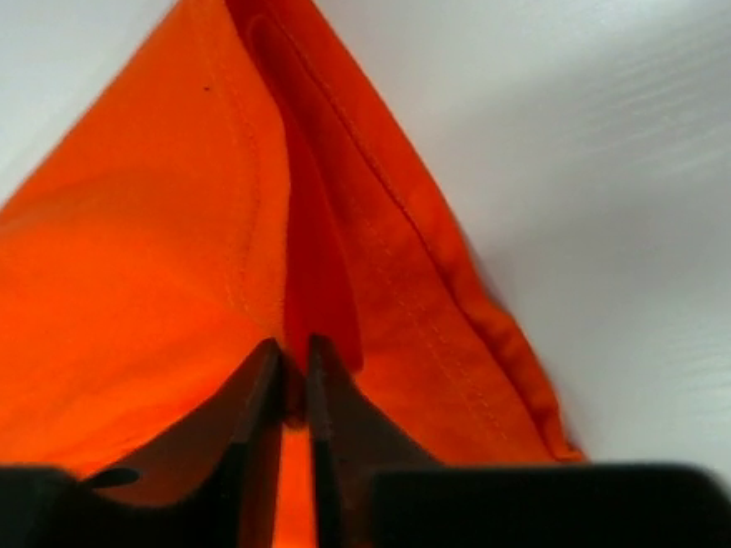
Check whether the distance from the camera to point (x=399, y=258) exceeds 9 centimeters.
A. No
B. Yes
B
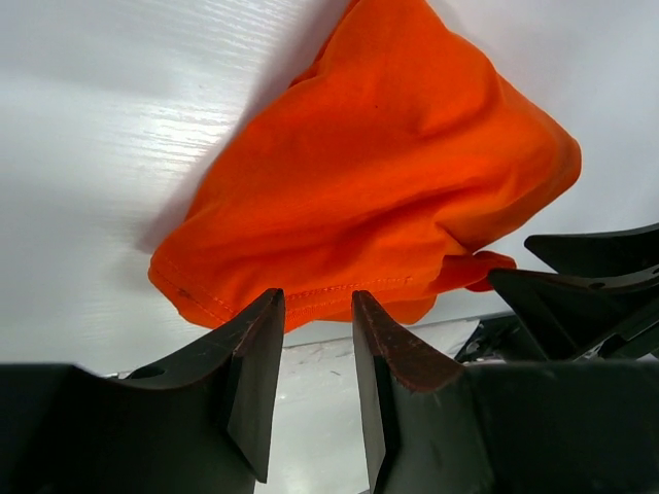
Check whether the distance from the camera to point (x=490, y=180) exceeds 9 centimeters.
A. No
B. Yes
B
